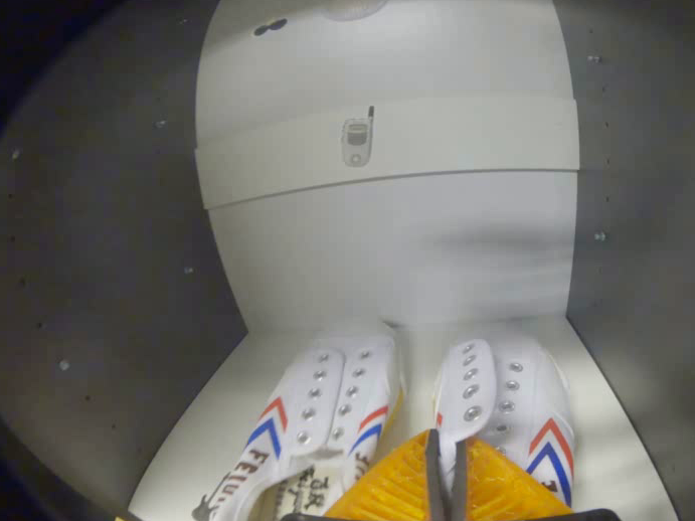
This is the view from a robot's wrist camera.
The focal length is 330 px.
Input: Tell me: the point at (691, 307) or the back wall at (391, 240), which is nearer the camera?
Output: The point at (691, 307) is in front.
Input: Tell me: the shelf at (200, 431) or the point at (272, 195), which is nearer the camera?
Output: The shelf at (200, 431) is in front.
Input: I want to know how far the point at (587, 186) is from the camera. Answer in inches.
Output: Close to 7.4 in.
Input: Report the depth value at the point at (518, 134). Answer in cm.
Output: It's roughly 20.8 cm from the lens.
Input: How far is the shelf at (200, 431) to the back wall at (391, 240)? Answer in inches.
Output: My estimate is 9.4 in.
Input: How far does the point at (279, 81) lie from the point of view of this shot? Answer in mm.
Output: It's roughly 247 mm from the lens.
